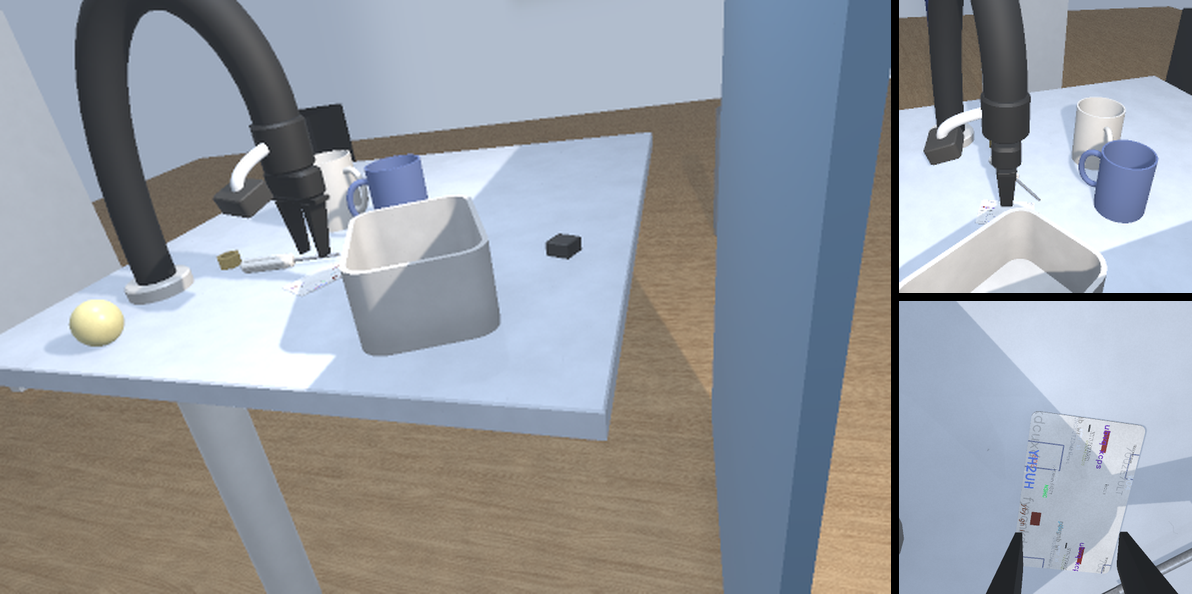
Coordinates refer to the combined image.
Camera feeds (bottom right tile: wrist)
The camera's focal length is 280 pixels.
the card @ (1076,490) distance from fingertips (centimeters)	3.6
